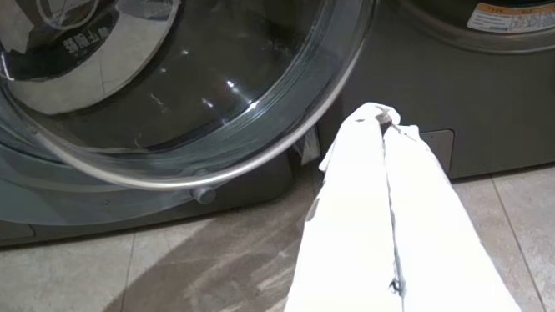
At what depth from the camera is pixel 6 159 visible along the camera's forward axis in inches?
20.02

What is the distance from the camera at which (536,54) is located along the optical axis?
81.8cm

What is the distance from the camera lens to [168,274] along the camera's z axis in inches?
39.01

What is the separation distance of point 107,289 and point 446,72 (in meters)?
0.69

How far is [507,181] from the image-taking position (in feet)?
3.32

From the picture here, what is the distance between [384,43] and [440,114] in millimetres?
179

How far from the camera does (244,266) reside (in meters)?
0.98

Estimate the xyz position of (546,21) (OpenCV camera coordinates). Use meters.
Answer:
(0.411, -0.208, 0.802)

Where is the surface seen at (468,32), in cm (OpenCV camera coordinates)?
(29.0, -18.7, 80.6)

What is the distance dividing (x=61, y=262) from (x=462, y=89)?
2.570 ft

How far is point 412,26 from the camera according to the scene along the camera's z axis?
78.0 centimetres

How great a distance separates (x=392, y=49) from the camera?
803 mm

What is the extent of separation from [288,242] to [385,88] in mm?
337

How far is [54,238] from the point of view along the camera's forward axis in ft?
3.43

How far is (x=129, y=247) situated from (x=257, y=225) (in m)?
0.24

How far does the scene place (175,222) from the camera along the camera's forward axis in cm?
106.8

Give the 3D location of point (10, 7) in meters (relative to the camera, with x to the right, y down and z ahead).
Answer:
(-0.218, -0.121, 0.470)
